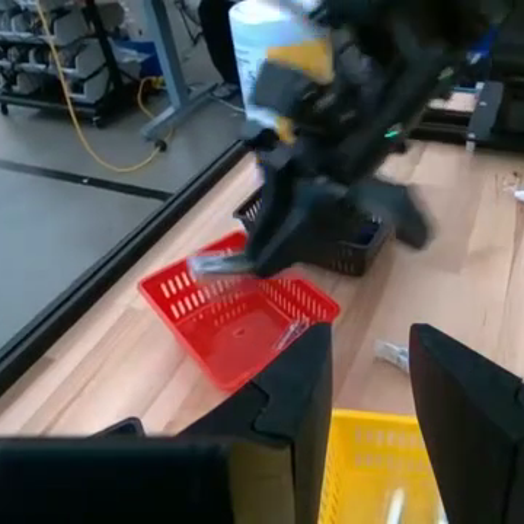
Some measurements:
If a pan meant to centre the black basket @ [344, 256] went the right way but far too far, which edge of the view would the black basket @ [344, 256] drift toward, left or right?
left
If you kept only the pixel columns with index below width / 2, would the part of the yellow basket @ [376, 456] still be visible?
no
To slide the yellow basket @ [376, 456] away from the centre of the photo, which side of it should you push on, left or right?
left
